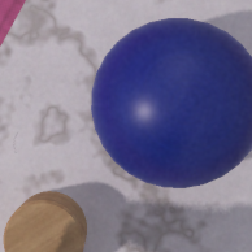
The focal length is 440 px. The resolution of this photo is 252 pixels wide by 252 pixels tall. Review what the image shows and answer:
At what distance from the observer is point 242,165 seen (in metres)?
0.21

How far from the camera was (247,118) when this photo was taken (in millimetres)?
154

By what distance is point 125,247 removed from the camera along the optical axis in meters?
0.21

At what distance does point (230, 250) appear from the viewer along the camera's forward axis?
215 mm
